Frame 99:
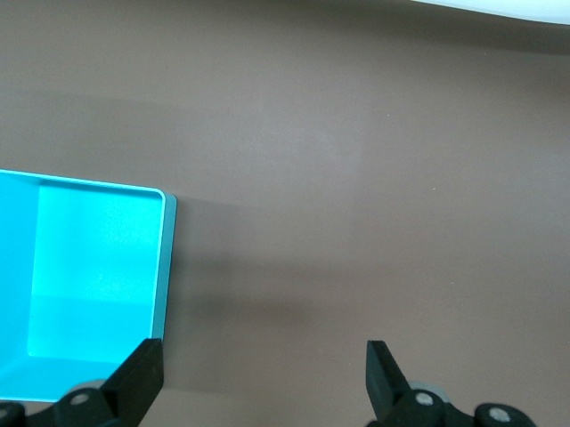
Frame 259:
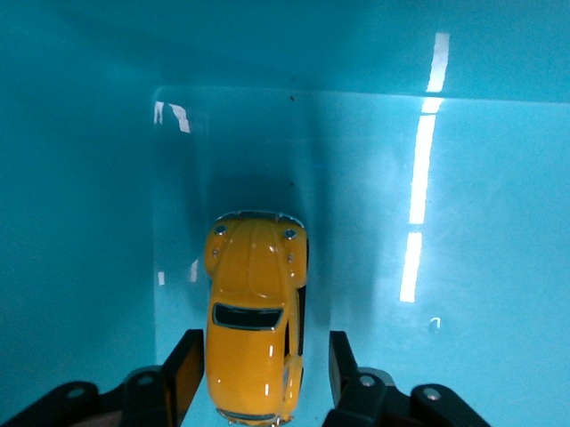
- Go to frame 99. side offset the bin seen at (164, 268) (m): left 0.18
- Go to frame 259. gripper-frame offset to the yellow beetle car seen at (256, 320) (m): left 0.00 / up 0.03 / back 0.04
